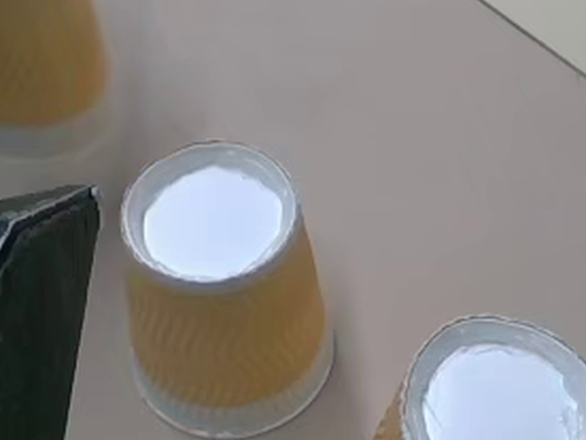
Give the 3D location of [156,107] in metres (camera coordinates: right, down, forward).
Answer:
(-0.062, -0.052, 0.380)

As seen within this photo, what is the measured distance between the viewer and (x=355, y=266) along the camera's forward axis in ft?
1.079

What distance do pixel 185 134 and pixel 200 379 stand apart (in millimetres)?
141

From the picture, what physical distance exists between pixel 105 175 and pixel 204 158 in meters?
0.109

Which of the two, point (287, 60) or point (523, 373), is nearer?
point (523, 373)

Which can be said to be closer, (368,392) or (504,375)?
(504,375)

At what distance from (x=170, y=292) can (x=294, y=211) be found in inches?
1.65

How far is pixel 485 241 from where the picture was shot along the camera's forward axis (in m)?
0.336

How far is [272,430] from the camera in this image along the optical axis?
0.289 m

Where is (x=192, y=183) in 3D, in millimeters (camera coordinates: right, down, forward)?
(-30, -11, 251)

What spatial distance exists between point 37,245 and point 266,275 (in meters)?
0.158

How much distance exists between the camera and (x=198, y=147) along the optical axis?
25.8 cm

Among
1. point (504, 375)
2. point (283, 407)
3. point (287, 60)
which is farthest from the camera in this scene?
point (287, 60)

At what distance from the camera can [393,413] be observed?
8.64 inches

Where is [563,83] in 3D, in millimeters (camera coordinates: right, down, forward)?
(127, -65, 391)

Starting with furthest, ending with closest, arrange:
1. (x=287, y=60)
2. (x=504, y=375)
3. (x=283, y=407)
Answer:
1. (x=287, y=60)
2. (x=283, y=407)
3. (x=504, y=375)

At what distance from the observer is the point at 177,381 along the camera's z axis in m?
0.266

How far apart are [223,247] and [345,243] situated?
10.5 cm

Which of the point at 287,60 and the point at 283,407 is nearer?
the point at 283,407

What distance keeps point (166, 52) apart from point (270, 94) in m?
0.058

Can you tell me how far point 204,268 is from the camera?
0.767 feet

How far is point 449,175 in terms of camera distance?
1.172 feet

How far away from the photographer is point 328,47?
1.335ft
